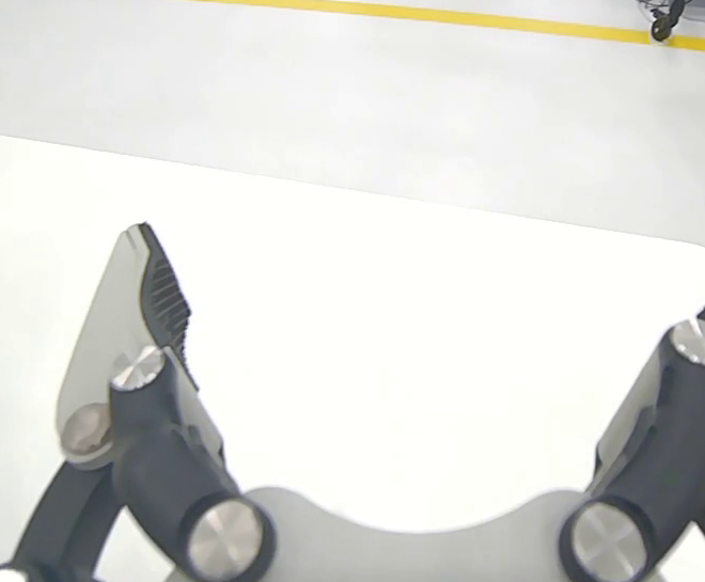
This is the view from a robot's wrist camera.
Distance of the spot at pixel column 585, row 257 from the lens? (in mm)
345 mm
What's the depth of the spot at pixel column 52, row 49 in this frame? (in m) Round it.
1.71 m
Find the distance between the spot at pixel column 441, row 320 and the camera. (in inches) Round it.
13 in
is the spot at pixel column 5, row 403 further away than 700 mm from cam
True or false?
false
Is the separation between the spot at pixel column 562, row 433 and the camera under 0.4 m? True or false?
true
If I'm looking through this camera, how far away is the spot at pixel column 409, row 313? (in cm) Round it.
34 cm
